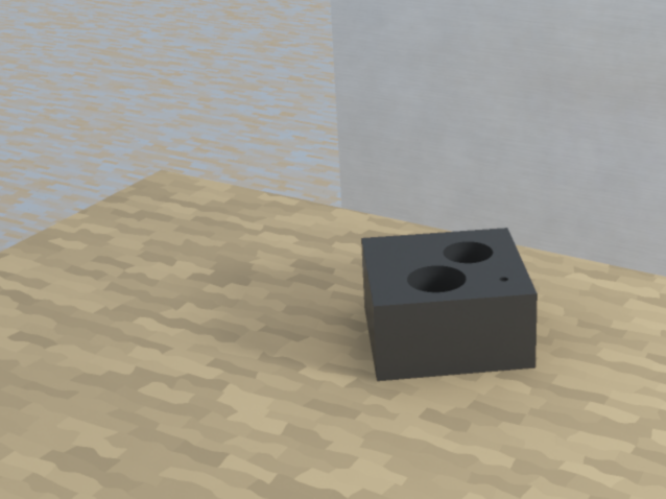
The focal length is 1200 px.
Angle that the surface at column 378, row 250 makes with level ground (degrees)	0
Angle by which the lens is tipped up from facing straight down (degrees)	64
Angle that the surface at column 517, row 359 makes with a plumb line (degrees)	0
